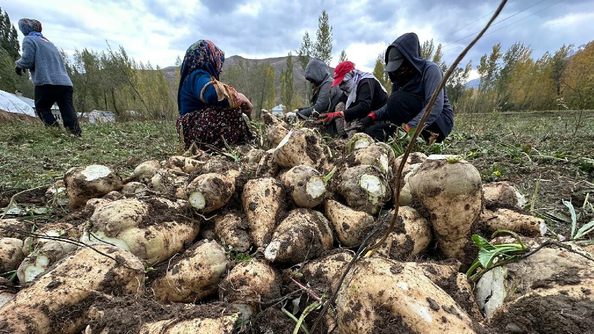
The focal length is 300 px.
[request] Please tell me the depth of the white sugar beet root at (x=396, y=301) as seen from the camera.
a: 13.2 cm b: 23.6 cm c: 42.1 cm
[reply] c
[request] depth of the surface at (x=71, y=274)
a: 72.1 cm b: 32.4 cm c: 48.3 cm
[reply] c
[request] What's the range from the camera to the surface at (x=196, y=266)?
a: 24.8 cm b: 54.4 cm
[reply] b
[request] i need the depth for the surface at (x=504, y=223)
a: 110.0 cm b: 57.2 cm
[reply] b
[request] How far away from the viewer does the surface at (x=142, y=220) sit?
a: 12.5 cm b: 58.5 cm c: 5.7 cm d: 27.0 cm
[reply] b
